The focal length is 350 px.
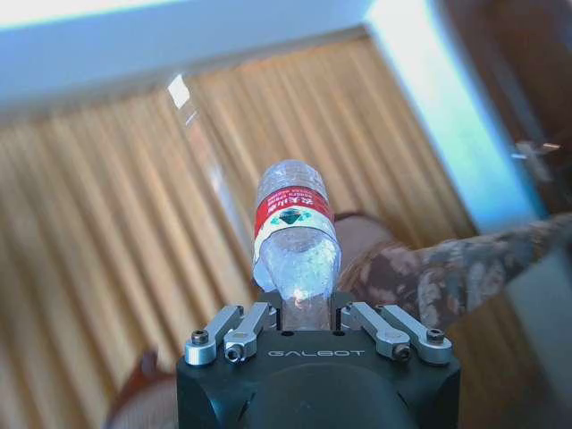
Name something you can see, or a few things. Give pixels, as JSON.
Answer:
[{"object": "bottle", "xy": [295, 241]}]

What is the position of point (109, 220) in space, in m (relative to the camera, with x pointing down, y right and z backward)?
(0.006, -0.792, -1.564)

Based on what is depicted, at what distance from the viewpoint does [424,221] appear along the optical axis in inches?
81.13

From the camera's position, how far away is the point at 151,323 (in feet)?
4.924

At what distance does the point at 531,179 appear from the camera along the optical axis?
5.320ft

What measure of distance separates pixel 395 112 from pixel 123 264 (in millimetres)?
1749

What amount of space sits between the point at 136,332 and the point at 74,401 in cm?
31.9

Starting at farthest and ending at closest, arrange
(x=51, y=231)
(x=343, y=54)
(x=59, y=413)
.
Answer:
(x=343, y=54)
(x=51, y=231)
(x=59, y=413)

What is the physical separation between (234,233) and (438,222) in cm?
120.8

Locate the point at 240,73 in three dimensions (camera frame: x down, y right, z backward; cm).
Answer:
(-79.5, -25.3, -191.9)

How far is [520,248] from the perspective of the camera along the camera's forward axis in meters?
1.125

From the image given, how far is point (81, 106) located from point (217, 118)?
2.059 feet

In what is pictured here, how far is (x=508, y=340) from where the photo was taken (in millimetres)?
1971

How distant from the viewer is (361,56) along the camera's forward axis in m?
2.198

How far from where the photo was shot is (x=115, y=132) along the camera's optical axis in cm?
166.8

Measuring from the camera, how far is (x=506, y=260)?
3.667ft

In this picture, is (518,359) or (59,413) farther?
(518,359)

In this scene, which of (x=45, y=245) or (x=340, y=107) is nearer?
(x=45, y=245)
